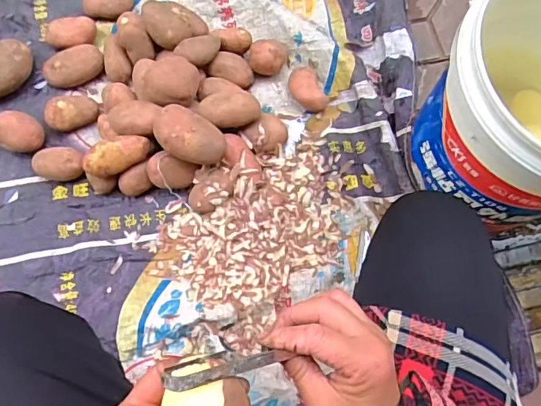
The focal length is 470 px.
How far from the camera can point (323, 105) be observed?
892mm

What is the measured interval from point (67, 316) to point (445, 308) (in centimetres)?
40.2

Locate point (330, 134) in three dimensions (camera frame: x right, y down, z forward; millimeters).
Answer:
(115, -131, 898)

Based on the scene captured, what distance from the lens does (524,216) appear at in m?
0.70

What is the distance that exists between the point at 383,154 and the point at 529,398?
0.48 meters

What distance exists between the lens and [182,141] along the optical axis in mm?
779

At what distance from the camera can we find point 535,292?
2.730 ft

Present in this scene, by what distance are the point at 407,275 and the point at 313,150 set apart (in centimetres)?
42.0

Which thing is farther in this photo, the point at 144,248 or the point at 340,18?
the point at 340,18

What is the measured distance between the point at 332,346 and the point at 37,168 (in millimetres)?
714

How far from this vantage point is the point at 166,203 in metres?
0.86

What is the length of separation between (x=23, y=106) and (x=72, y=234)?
28.8cm

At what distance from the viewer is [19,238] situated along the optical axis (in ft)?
2.74

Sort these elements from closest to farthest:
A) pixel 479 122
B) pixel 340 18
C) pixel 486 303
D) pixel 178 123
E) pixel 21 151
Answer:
pixel 486 303
pixel 479 122
pixel 178 123
pixel 21 151
pixel 340 18

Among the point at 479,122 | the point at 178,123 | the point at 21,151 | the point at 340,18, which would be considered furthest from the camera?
the point at 340,18

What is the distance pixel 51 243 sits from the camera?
83.2cm

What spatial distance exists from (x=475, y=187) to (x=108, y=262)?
2.001ft

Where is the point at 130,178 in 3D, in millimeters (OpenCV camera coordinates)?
(-245, -44, 826)

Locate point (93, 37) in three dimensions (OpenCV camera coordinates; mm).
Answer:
(-350, -327, 929)

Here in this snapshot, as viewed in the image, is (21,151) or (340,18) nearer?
(21,151)

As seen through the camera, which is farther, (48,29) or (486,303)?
(48,29)

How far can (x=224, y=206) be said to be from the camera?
32.88 inches

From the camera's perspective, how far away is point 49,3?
971 millimetres
